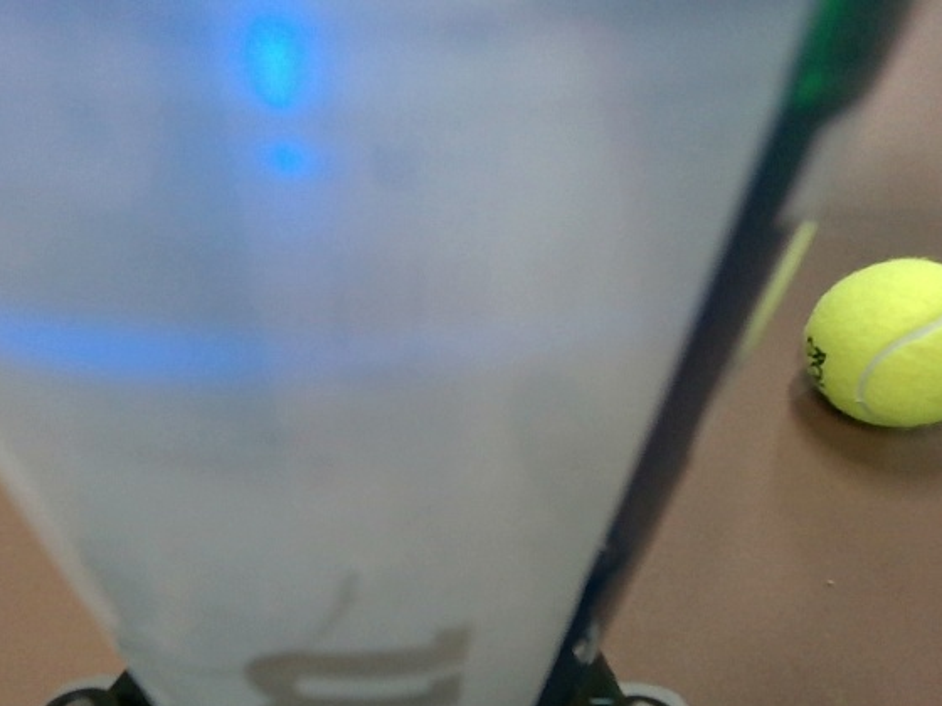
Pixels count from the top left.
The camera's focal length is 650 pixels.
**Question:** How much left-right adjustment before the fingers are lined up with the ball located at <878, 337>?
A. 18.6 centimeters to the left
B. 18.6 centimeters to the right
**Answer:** B

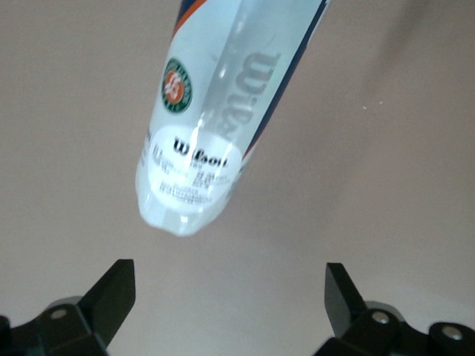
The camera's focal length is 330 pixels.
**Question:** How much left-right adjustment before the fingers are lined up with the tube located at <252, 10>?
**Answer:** 1.1 centimeters to the right

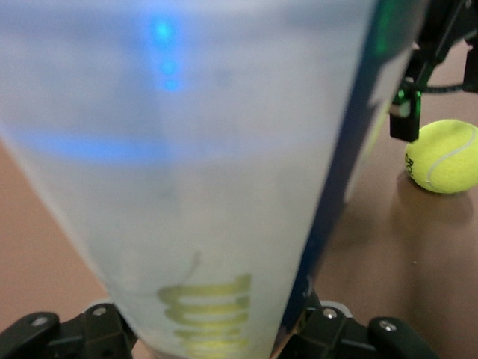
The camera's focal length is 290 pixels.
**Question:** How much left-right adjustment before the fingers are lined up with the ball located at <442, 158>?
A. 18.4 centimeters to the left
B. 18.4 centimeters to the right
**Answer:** B

